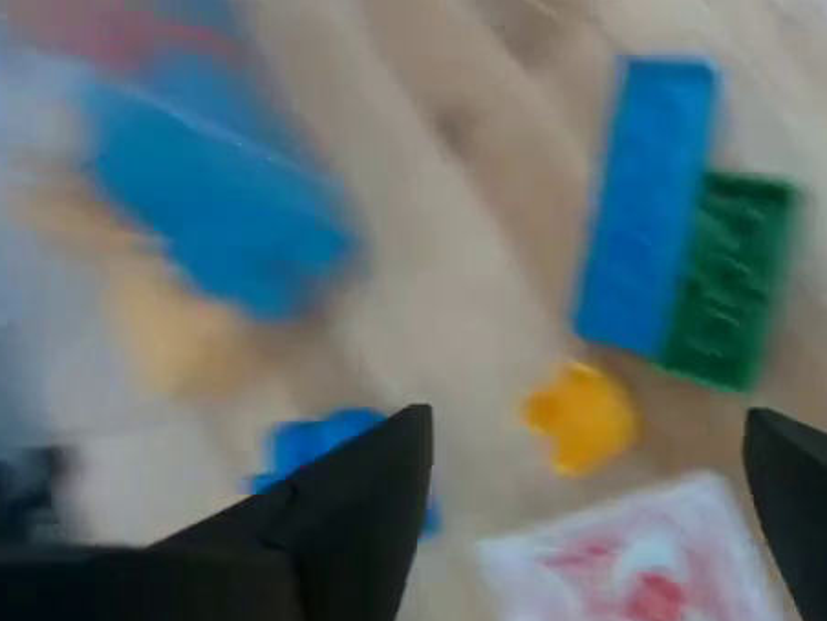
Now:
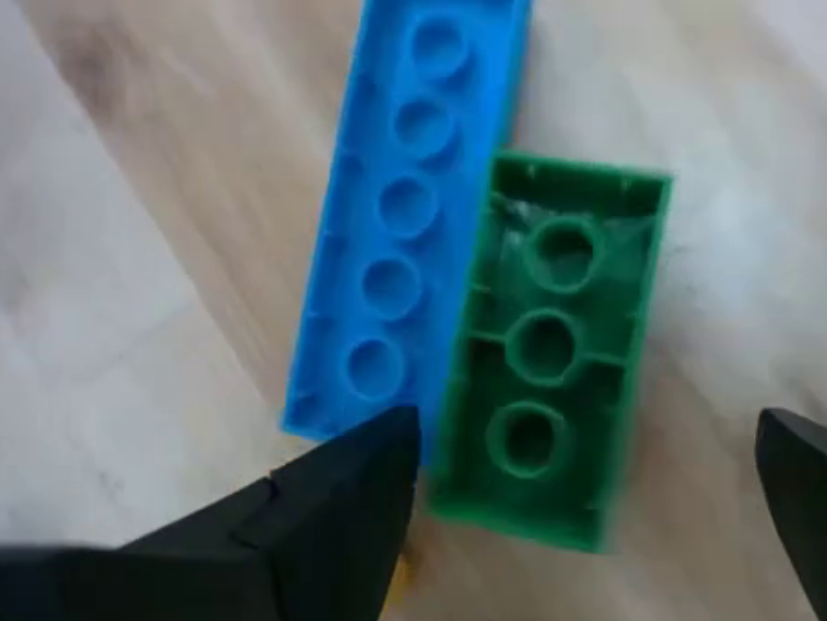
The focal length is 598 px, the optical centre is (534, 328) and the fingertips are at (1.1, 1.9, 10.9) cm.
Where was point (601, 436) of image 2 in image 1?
[753, 327]
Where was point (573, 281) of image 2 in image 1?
[743, 242]
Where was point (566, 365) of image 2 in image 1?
[738, 293]
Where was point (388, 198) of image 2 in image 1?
[632, 193]
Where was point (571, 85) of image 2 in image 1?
[743, 122]
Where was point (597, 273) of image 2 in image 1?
[759, 241]
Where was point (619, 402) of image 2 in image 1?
[766, 309]
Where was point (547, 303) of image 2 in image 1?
[727, 255]
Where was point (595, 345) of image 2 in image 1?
[755, 281]
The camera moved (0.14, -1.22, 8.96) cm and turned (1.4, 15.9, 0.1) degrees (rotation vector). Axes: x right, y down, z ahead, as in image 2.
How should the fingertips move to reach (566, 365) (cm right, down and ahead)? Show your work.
Match in image 1: (738, 293)
Lens distortion: small
With the camera's turn undone = (738, 293) rotated by (-1.4, -15.9, -0.1) degrees = (565, 309)
Disparity in y = 309 - 365 = -56 px
Pixels from centre = 309 - 328 = -19 px
Depth = (focal length · move down - pixels from centre · move ahead) / disparity = (598 · (-1.22) - (-19) · 8.96) / (-56) = (-729.56 - (-170.24)) / (-56) = -559.32 / (-56) = 10.0 cm
Right of the camera = (x - centre x) · depth / focal length = (566 - 534) · 10.0 / 598 = 0.5 cm
Down from the camera = (y - centre y) · depth / focal length = (365 - 328) · 10.0 / 598 = 0.6 cm
Offset = (right, down, depth) - fingertips = (0.5, 0.6, 10.0) - (1.1, 1.9, 10.9) = (-0.6, -1.3, -0.9) cm
Would the fingertips close on that exact spot? maybe
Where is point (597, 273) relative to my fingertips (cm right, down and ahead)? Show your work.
Match in image 1: (759, 241)
Lens distortion: small, but the parallax is too slight for a reliable depth
Depth ≈ 9.9 cm
Right of the camera = (x - centre x) · depth / focal length = (597 - 534) · 9.9 / 598 = 1.0 cm
Down from the camera = (y - centre y) · depth / focal length = (273 - 328) · 9.9 / 598 = -0.9 cm
Offset = (right, down, depth) - fingertips = (1.0, -0.9, 9.9) - (1.1, 1.9, 10.9) = (-0.1, -2.8, -1.0) cm
Would the fingertips close on that exact spot? no
